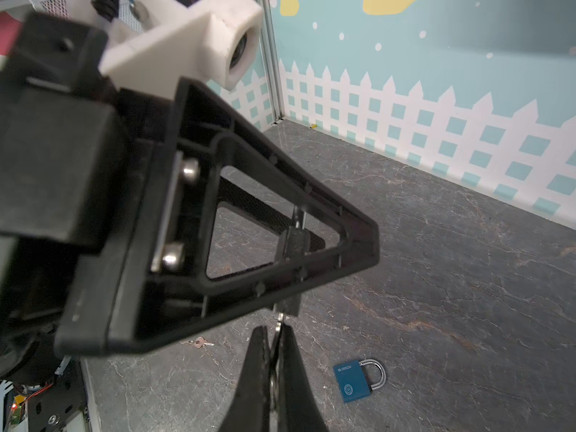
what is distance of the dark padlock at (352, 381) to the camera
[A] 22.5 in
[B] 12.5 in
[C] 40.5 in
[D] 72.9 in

[B] 12.5 in

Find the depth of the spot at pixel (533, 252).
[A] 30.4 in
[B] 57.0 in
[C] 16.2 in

[C] 16.2 in

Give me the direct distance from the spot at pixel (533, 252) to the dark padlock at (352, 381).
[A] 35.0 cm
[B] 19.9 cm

[A] 35.0 cm

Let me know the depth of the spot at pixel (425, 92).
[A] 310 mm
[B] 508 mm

[B] 508 mm

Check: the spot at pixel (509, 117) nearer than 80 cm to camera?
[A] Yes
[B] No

[A] Yes

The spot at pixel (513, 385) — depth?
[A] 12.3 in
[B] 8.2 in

[A] 12.3 in

